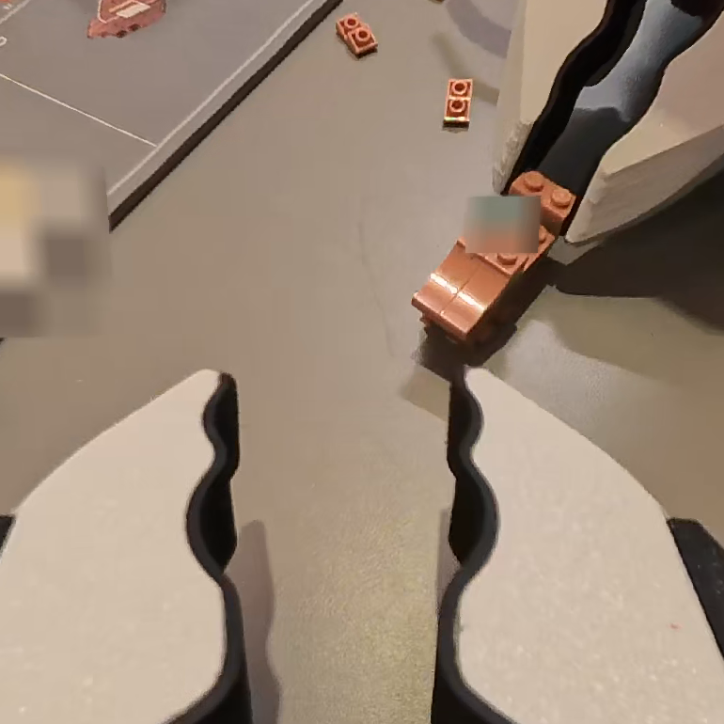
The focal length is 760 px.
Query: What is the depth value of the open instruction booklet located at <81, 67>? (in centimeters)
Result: 26.8
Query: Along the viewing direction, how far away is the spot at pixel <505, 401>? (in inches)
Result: 4.6
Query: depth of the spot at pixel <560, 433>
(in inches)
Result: 4.3
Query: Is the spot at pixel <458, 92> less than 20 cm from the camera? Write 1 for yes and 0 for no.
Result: 0
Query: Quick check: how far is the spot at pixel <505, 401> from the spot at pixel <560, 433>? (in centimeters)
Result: 1.1
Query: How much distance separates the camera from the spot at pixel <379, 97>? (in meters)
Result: 0.252
